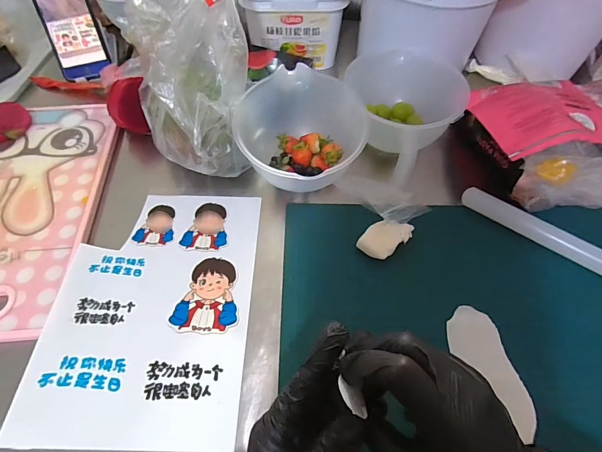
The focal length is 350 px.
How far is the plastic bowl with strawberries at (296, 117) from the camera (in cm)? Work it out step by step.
Edge pixels: (254, 83), (343, 173)
True size ≈ 16.1 cm
Size in the image = √((343 − 254)² + (173 − 83)²) = 127 px
Distance from the camera = focal length × true size / size in the image = 350 × 16.1 / 127 = 44.4 cm
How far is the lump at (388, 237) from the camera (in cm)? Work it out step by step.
Edge pixels: (369, 256), (408, 223)
True size ≈ 6.1 cm
Size in the image = √((408 − 369)² + (256 − 223)²) = 51 px
Distance from the camera = focal length × true size / size in the image = 350 × 6.1 / 51 = 41.9 cm
